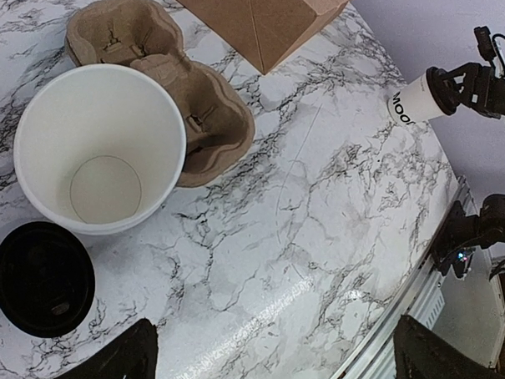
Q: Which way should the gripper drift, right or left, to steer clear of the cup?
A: Right
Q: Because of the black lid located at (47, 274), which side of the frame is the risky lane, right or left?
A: Left
